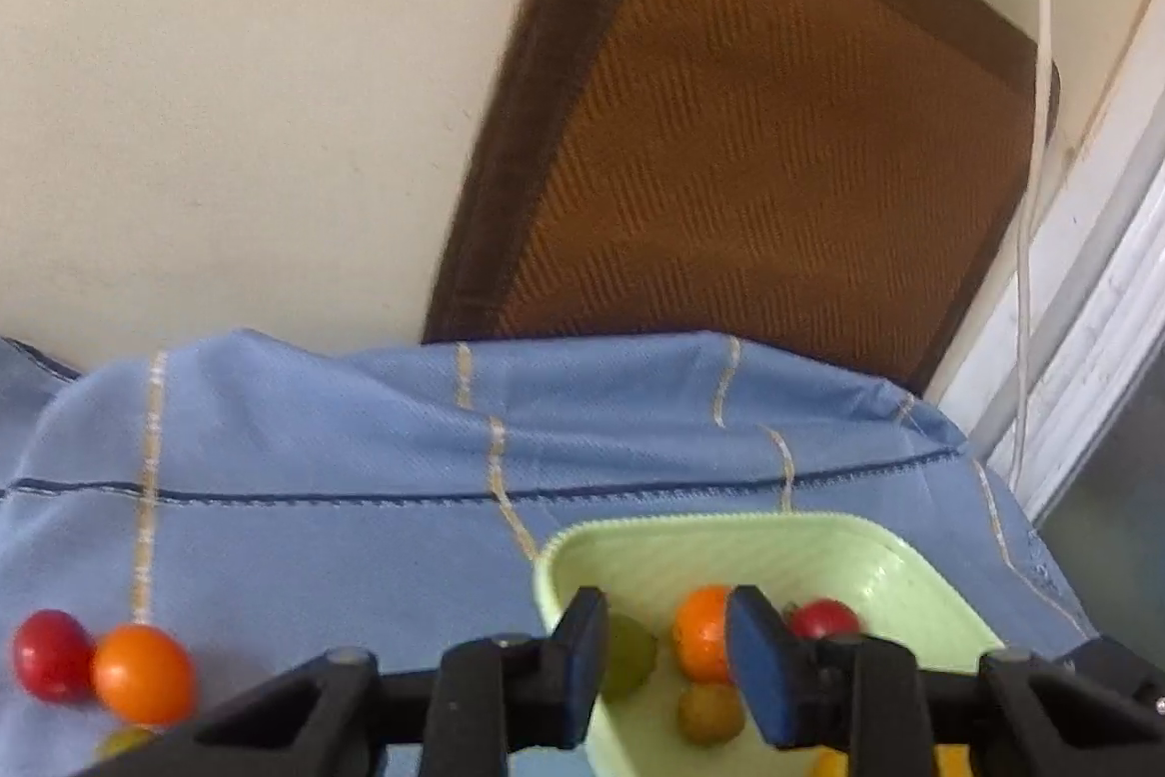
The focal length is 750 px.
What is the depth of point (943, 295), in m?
0.493
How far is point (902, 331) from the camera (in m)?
0.495
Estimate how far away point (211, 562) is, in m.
0.221
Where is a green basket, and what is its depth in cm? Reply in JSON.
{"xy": [800, 558], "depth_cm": 29.3}
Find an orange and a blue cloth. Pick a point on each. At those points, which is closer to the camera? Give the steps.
Orange: pixel (700, 617), depth ≈ 25.0 cm
Blue cloth: pixel (329, 495), depth ≈ 27.7 cm
Depths: 25.0 < 27.7
Closer to the camera: orange
